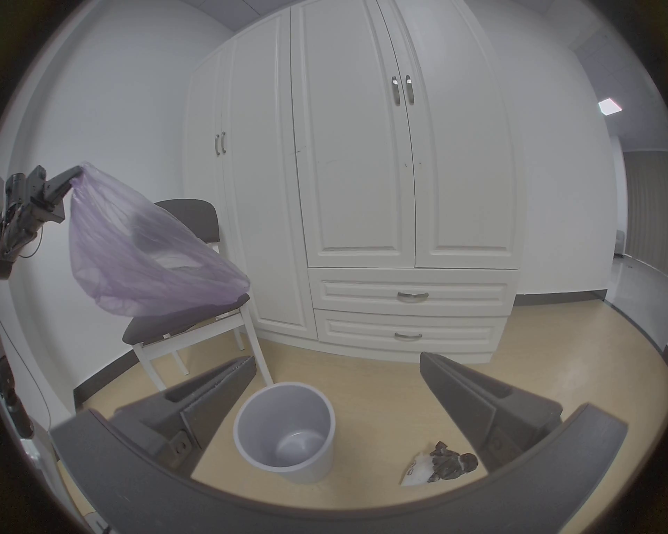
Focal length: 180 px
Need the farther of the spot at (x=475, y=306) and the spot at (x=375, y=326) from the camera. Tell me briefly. The spot at (x=375, y=326) is further away.
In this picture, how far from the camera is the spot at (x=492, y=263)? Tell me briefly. Its depth is about 48.7 cm.
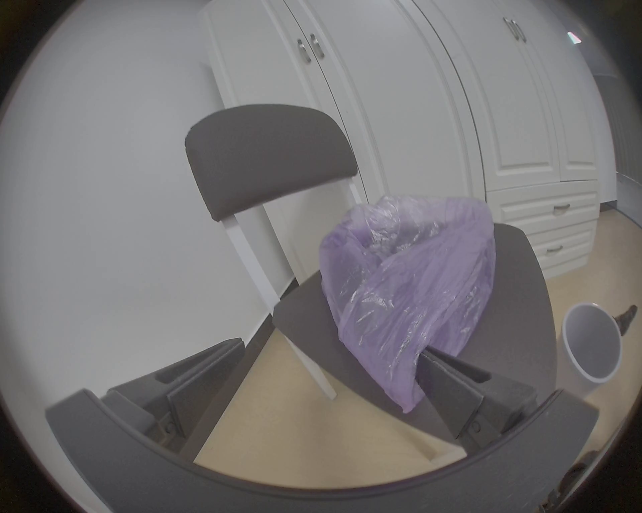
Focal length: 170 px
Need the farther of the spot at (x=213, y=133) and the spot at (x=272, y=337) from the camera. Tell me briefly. The spot at (x=272, y=337) is further away.
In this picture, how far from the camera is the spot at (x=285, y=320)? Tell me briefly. Its depth is about 25.5 cm.
